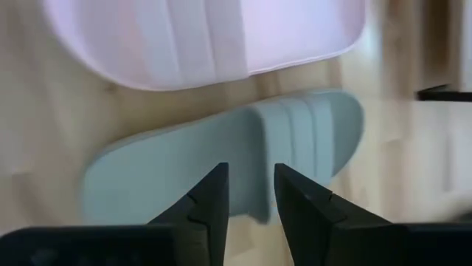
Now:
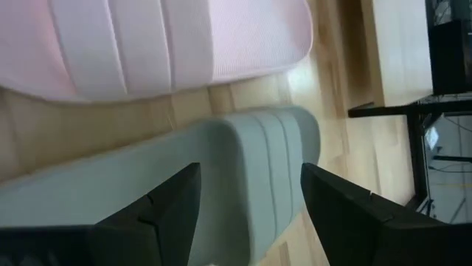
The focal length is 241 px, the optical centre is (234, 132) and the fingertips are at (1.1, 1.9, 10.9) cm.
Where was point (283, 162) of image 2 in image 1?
[308, 148]
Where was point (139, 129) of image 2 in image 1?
[199, 107]
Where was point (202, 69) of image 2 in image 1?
[239, 68]
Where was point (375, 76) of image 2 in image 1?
[453, 58]
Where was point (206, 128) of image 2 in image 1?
[242, 113]
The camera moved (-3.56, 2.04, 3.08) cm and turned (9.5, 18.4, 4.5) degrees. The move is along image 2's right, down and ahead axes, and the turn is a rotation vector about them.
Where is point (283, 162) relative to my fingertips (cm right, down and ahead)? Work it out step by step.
Match in image 1: (308, 148)
Lens distortion: small
Without the rotation = (308, 148) rotated by (-9.5, -18.4, -4.5) degrees = (232, 185)
Shift in x = 232 − 283 = -51 px
Pixels from centre = 232 − 234 = -2 px
Depth = (focal length × move right − pixels from centre × move ahead) ÷ shift = (241 × (-3.56) − (-2) × 3.08) ÷ (-51) = (-857.96 − (-6.16)) ÷ (-51) = -851.8 ÷ (-51) = 16.7 cm
Right of the camera = (x − centre x) × depth ÷ focal length = (283 − 234) × 16.7 ÷ 241 = 3.4 cm
Down from the camera = (y − centre y) × depth ÷ focal length = (162 − 132) × 16.7 ÷ 241 = 2.1 cm
Offset = (right, down, depth) − fingertips = (3.4, 2.1, 16.7) − (1.1, 1.9, 10.9) = (2.3, 0.2, 5.8) cm
Is that point where the fingertips would close? no
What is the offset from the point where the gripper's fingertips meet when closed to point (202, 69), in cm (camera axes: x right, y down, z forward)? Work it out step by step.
Match in image 1: (239, 68)
Lens distortion: small
Without the rotation = (239, 68) rotated by (-9.5, -18.4, -4.5) degrees = (157, 110)
Shift in x = 157 − 202 = -45 px
Pixels from centre = 157 − 234 = -77 px
Depth = (focal length × move right − pixels from centre × move ahead) ÷ shift = (241 × (-3.56) − (-77) × 3.08) ÷ (-45) = (-857.96 − (-237.16)) ÷ (-45) = -620.8 ÷ (-45) = 13.8 cm
Right of the camera = (x − centre x) × depth ÷ focal length = (202 − 234) × 13.8 ÷ 241 = -1.8 cm
Down from the camera = (y − centre y) × depth ÷ focal length = (69 − 132) × 13.8 ÷ 241 = -3.6 cm
Offset = (right, down, depth) − fingertips = (-1.8, -3.6, 13.8) − (1.1, 1.9, 10.9) = (-2.9, -5.5, 2.9) cm
Is that point where the fingertips would close? no
